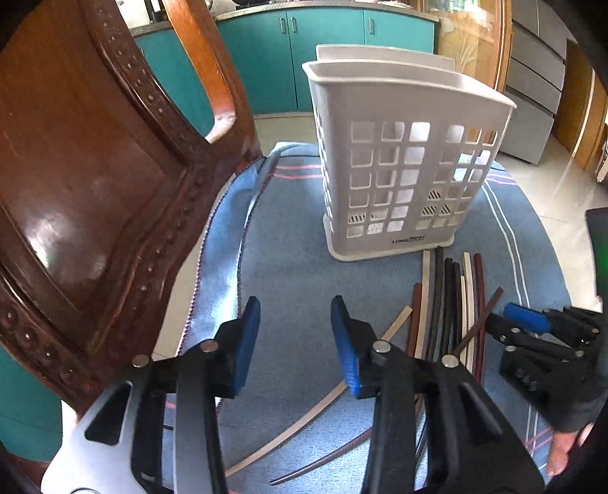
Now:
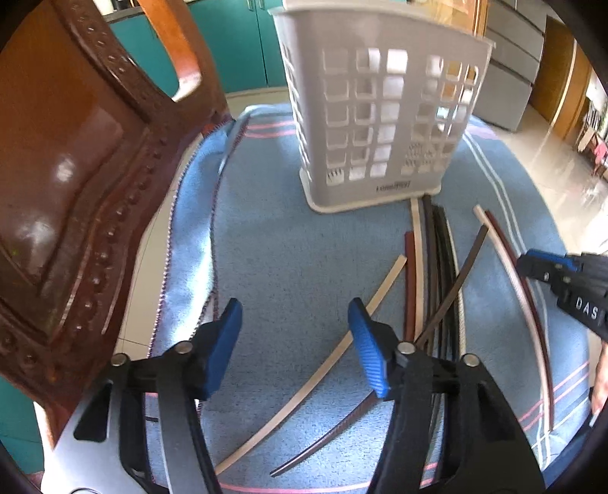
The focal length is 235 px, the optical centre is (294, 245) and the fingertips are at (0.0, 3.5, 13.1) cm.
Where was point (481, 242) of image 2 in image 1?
[486, 296]
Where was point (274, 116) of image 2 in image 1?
[302, 157]
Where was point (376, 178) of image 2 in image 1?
[392, 233]
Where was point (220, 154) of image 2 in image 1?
[250, 191]
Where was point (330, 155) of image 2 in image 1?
[351, 213]
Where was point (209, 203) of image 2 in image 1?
[238, 239]
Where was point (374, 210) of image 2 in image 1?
[388, 261]
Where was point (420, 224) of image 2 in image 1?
[429, 276]
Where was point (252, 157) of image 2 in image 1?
[280, 199]
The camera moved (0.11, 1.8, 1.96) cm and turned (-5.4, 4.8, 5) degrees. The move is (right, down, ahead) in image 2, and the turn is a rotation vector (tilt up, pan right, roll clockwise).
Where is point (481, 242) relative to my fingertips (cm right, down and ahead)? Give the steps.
In image 1: (486, 296)
Lens distortion: too large to triangulate
Estimated depth ≈ 15.5 cm
Right of the camera ≈ 16.2 cm
Down from the camera ≈ -0.2 cm
Offset = (right, down, depth) - fingertips = (16.2, -0.2, 15.5) - (0.0, 3.5, 13.1) = (16.2, -3.7, 2.4) cm
If I closed now, would that point be between the fingertips? no
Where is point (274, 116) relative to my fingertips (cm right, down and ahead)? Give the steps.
In image 1: (302, 157)
Lens distortion: too large to triangulate
Estimated depth ≈ 25.4 cm
Right of the camera ≈ -2.5 cm
Down from the camera ≈ -15.8 cm
Offset = (right, down, depth) - fingertips = (-2.5, -15.8, 25.4) - (0.0, 3.5, 13.1) = (-2.5, -19.3, 12.3) cm
If I closed now, would that point be between the fingertips? no
